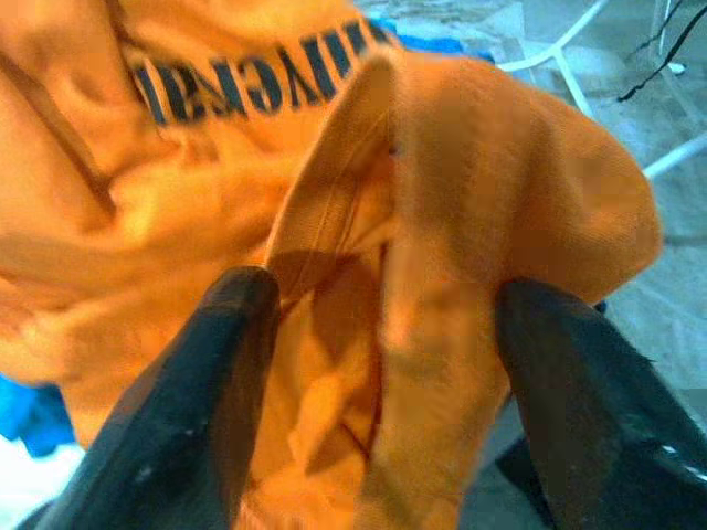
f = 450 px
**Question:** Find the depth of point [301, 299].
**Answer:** I'd say 12.2 centimeters.

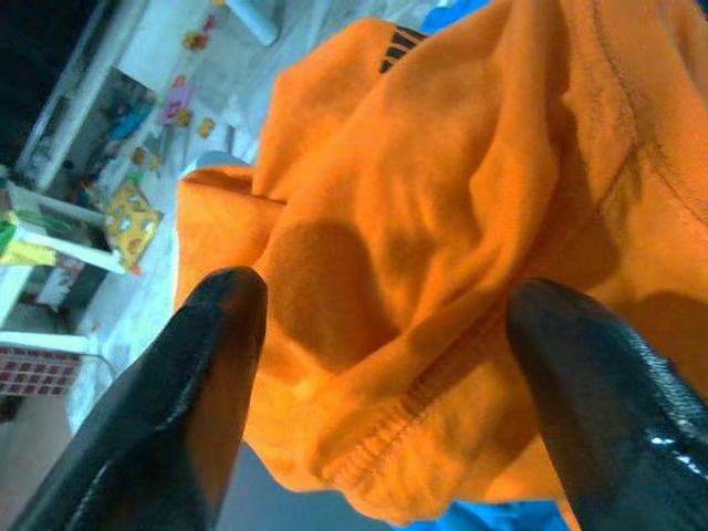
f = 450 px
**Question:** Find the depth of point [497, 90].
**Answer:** I'd say 12.6 centimeters.

